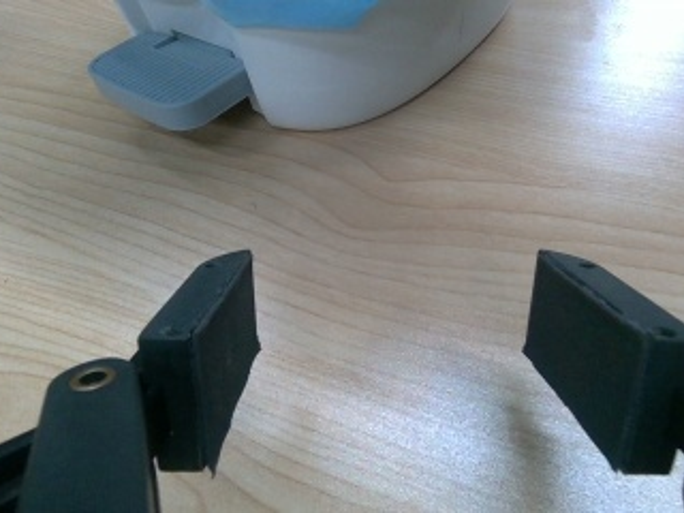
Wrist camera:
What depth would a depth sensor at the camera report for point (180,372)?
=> roughly 0.067 metres
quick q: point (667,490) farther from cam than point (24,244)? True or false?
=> false
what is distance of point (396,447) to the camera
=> roughly 0.114 metres
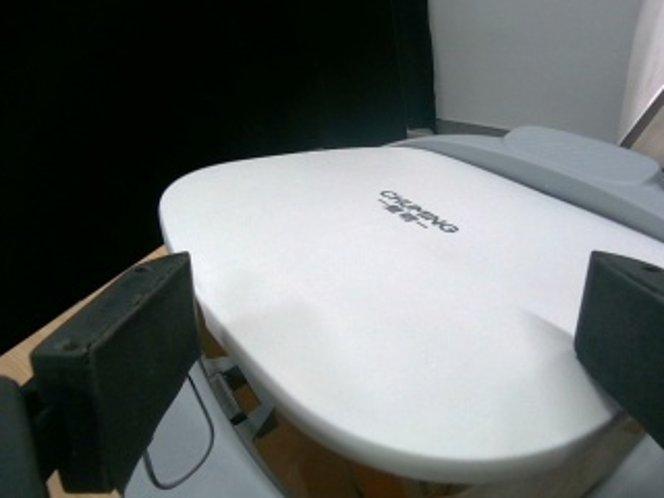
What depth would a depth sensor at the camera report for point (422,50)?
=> roughly 1.753 metres
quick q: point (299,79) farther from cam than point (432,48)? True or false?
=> false
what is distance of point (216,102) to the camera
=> roughly 1.139 metres
